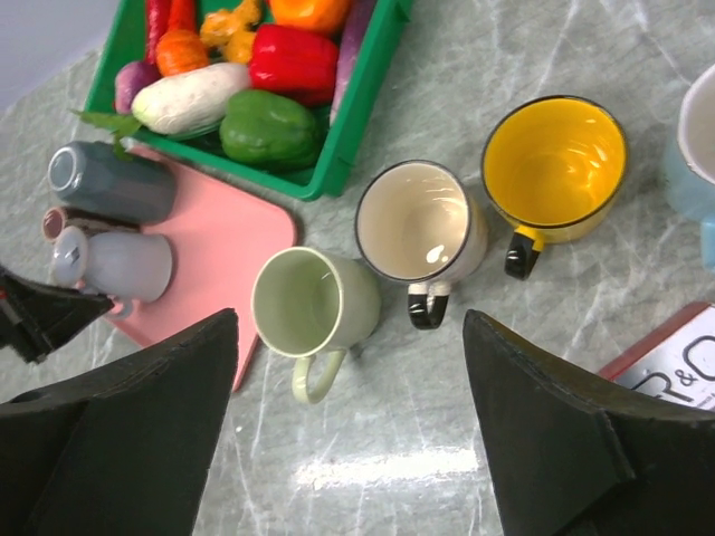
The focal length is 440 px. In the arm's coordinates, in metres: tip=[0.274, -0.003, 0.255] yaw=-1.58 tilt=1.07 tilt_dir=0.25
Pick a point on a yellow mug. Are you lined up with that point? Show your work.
Yellow mug: at (554, 159)
Going straight down, the gripper lands at: (490, 324)
Offset right in the picture ≈ 0.059 m
Offset up in the picture ≈ 0.131 m
Picture right, in the arm's axes = (cos(yaw), sin(yaw)) = (cos(-1.58), sin(-1.58)) = (-0.009, -1.000)
Picture up, in the arm's axes = (-sin(yaw), cos(yaw)) = (1.000, -0.009)
Move = offset right × picture right + offset up × picture up = 0.059 × (-0.009, -1.000) + 0.131 × (1.000, -0.009) = (0.130, -0.060) m
New position = tip + move = (0.274, -0.003) + (0.130, -0.060) = (0.404, -0.063) m
Length of the move = √(0.130² + (-0.060)²) = 0.143 m
Lined up (within 0.02 m)? 0.143 ≥ 0.02, so no
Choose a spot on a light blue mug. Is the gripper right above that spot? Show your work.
Light blue mug: at (688, 156)
Going straight down, the gripper lands at: (490, 324)
Offset right in the picture ≈ 0.126 m
Offset up in the picture ≈ 0.084 m
Picture right, in the arm's axes = (cos(yaw), sin(yaw)) = (cos(-1.58), sin(-1.58)) = (-0.009, -1.000)
Picture up, in the arm's axes = (-sin(yaw), cos(yaw)) = (1.000, -0.009)
Move = offset right × picture right + offset up × picture up = 0.126 × (-0.009, -1.000) + 0.084 × (1.000, -0.009) = (0.083, -0.127) m
New position = tip + move = (0.274, -0.003) + (0.083, -0.127) = (0.357, -0.130) m
Length of the move = √(0.083² + (-0.127)²) = 0.152 m
Lined up (within 0.02 m)? 0.152 ≥ 0.02, so no
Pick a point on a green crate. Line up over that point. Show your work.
Green crate: at (383, 38)
Going straight down, the gripper lands at: (490, 324)
Offset right in the picture ≈ -0.074 m
Offset up in the picture ≈ 0.254 m
Picture right, in the arm's axes = (cos(yaw), sin(yaw)) = (cos(-1.58), sin(-1.58)) = (-0.009, -1.000)
Picture up, in the arm's axes = (-sin(yaw), cos(yaw)) = (1.000, -0.009)
Move = offset right × picture right + offset up × picture up = -0.074 × (-0.009, -1.000) + 0.254 × (1.000, -0.009) = (0.255, 0.072) m
New position = tip + move = (0.274, -0.003) + (0.255, 0.072) = (0.529, 0.069) m
Length of the move = √(0.255² + 0.072²) = 0.265 m
Lined up to begin with (within 0.02 m)? 0.265 ≥ 0.02, so no
